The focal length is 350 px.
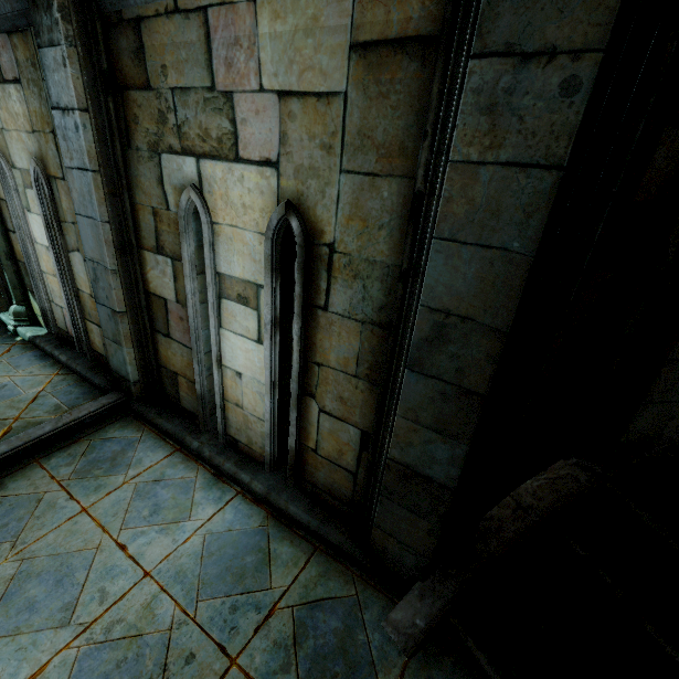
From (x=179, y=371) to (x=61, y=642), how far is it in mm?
2271

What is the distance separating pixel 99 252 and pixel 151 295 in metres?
0.63

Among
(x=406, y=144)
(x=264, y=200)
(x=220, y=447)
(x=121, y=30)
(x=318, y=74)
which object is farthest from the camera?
(x=220, y=447)

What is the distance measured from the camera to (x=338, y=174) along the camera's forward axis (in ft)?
6.95

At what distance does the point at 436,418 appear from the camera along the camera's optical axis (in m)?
2.09

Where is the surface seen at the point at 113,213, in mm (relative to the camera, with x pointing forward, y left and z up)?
(3380, 2178, 1211)

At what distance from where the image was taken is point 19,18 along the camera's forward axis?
10.7ft

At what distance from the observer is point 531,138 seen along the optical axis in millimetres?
1419

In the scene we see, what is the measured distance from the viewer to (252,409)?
3.38m

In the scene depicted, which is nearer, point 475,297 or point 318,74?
point 475,297

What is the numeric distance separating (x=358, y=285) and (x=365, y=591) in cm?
236

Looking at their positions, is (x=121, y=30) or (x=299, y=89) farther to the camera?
(x=121, y=30)

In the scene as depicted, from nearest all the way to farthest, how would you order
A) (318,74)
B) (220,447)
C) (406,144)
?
(406,144) < (318,74) < (220,447)

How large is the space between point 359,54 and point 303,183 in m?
0.73

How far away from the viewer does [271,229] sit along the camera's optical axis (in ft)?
8.10

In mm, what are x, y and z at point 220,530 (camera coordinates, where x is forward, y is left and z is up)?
(3073, 1043, -1667)

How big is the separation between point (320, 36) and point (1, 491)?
4438mm

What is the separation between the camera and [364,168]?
6.63ft

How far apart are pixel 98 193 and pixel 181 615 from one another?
3.57m

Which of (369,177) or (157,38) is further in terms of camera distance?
(157,38)

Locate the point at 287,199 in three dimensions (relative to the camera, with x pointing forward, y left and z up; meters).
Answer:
(2.34, 0.35, 0.93)

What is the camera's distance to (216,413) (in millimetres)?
3662

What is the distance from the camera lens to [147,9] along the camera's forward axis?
2.46 m
